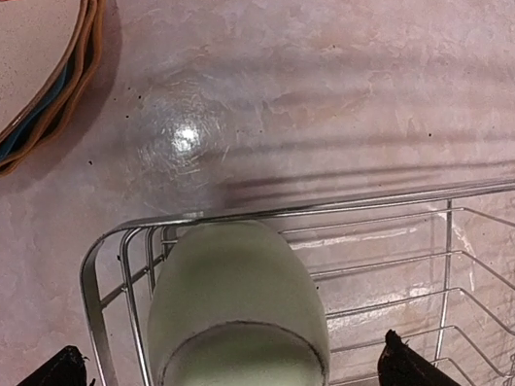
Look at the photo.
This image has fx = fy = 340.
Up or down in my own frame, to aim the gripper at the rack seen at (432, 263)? down
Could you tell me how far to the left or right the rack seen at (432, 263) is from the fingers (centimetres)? right: 16 centimetres
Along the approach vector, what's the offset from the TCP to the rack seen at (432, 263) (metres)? about 0.12 metres
